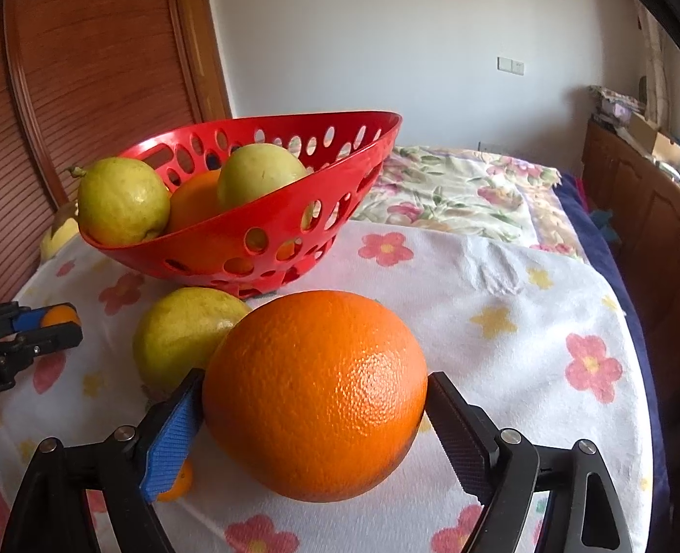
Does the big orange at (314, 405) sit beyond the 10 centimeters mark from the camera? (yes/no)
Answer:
no
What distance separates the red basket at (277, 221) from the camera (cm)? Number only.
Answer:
12.3
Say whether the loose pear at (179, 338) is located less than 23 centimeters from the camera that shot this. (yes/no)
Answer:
yes
